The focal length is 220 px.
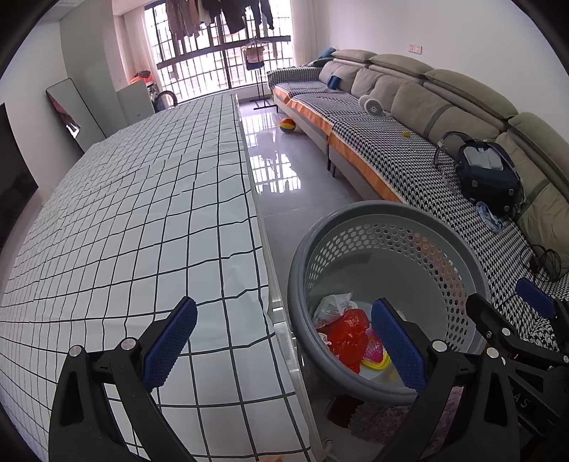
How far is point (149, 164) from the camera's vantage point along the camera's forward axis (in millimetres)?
394

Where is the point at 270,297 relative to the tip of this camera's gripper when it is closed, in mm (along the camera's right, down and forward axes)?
(-12, 15, 46)

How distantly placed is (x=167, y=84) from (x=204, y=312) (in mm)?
4174

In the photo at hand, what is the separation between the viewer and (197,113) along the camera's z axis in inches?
23.86

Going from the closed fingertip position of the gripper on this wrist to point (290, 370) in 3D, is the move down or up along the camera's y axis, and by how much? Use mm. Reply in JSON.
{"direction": "down", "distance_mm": 59}

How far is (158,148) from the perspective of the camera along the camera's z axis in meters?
0.447

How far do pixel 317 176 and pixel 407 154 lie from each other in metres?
0.769

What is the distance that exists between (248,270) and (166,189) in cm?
22.6

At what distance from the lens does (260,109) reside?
109.81 inches

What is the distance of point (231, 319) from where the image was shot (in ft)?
0.565

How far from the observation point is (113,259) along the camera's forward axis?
0.228 meters

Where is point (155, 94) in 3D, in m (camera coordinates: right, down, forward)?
(-1.989, -2.205, 2.366)

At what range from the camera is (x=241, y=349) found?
0.504 feet

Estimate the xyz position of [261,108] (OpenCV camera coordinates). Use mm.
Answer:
(-354, -1931, 2830)

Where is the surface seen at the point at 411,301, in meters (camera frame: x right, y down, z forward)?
(0.231, 0.117, 0.338)

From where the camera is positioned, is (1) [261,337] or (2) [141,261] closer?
(1) [261,337]

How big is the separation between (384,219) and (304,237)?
0.136 m

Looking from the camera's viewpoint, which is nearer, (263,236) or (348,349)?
(263,236)

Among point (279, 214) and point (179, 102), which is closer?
point (279, 214)

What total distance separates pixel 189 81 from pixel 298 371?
418.8 cm

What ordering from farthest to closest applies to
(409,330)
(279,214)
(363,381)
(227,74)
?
(227,74), (279,214), (363,381), (409,330)

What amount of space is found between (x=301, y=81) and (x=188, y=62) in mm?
2115

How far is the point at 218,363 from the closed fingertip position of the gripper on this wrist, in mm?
86

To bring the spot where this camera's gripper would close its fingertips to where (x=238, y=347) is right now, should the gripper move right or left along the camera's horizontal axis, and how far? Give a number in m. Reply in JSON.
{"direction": "left", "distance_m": 0.037}

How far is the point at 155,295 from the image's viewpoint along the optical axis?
193mm

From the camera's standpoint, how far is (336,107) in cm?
134.9

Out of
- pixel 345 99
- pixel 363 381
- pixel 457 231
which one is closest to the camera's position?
pixel 363 381
